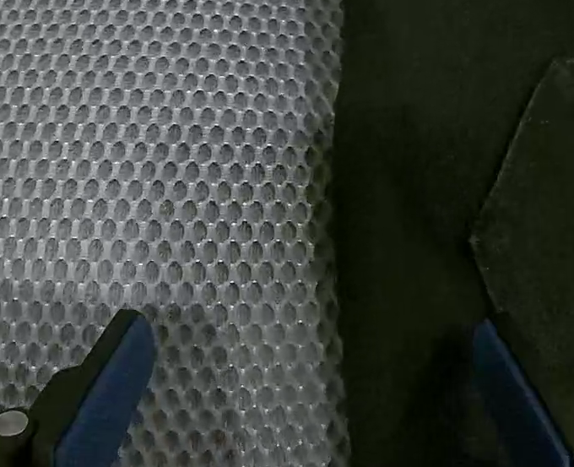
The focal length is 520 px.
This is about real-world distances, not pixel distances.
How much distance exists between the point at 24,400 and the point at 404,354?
100 mm

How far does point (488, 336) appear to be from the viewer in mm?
105

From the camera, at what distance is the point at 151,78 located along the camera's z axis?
0.479 ft

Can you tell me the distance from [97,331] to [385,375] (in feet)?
0.245

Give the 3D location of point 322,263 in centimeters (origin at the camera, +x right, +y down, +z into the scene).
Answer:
(1.0, 0.8, 14.6)

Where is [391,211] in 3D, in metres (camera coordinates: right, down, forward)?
(0.027, -0.005, 0.132)

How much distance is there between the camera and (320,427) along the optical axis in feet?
0.449

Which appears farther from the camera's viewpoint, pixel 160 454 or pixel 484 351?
pixel 160 454

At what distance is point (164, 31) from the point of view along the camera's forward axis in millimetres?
150

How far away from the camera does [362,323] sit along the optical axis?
0.432 ft

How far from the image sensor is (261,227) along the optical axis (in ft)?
0.475

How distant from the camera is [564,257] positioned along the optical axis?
0.129 m

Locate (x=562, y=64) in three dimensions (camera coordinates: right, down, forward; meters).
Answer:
(0.080, -0.048, 0.131)

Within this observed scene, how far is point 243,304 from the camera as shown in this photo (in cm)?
13.9

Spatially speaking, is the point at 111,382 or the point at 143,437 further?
the point at 143,437

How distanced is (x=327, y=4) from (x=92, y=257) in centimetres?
11.0

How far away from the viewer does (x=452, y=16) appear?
13.0 centimetres

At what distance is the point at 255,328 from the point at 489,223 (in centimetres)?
6.8

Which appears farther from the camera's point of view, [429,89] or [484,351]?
[429,89]

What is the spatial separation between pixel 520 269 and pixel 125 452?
0.115 metres

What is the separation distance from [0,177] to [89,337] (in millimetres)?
50
